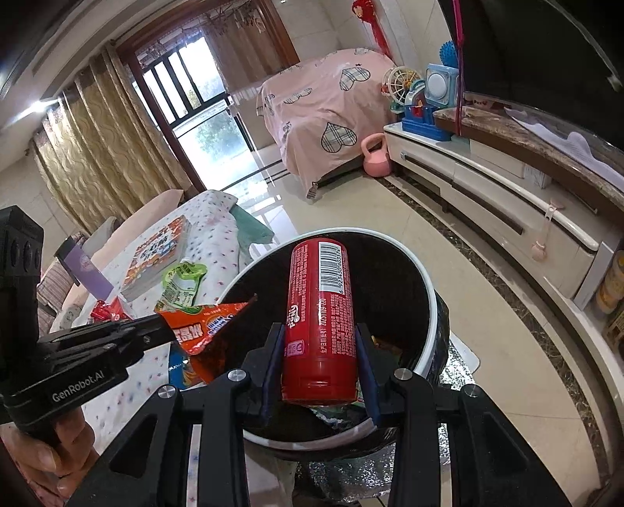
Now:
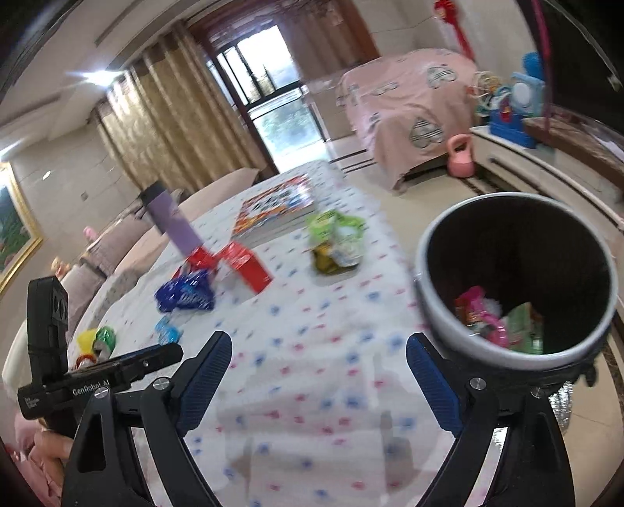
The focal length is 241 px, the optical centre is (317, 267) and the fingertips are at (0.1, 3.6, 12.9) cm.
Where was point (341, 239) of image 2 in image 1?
[179, 295]
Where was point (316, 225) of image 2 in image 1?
[167, 280]
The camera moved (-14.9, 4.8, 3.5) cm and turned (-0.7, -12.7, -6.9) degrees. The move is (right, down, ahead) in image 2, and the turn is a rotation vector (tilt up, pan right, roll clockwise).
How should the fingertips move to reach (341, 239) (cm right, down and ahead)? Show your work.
Match in image 1: (179, 295)
Lens distortion: too large to triangulate
Estimated depth ≈ 28.1 cm
Right of the camera = (x − centre x) × depth / focal length = (341 − 317) × 28.1 / 241 = 2.8 cm
Down from the camera = (y − centre y) × depth / focal length = (239 − 267) × 28.1 / 241 = -3.3 cm
From the fingertips = (right, down, depth) − fingertips = (2.8, -3.3, 28.1) − (0.1, 3.6, 12.9) = (2.7, -6.9, 15.2) cm
Between the fingers? no
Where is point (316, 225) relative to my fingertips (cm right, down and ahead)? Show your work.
Match in image 1: (167, 280)
Lens distortion: too large to triangulate
Estimated depth ≈ 31.6 cm
Right of the camera = (x − centre x) × depth / focal length = (316 − 317) × 31.6 / 241 = -0.1 cm
Down from the camera = (y − centre y) × depth / focal length = (225 − 267) × 31.6 / 241 = -5.5 cm
From the fingertips = (right, down, depth) − fingertips = (-0.1, -5.5, 31.6) − (0.1, 3.6, 12.9) = (-0.2, -9.1, 18.7) cm
Between the fingers? no
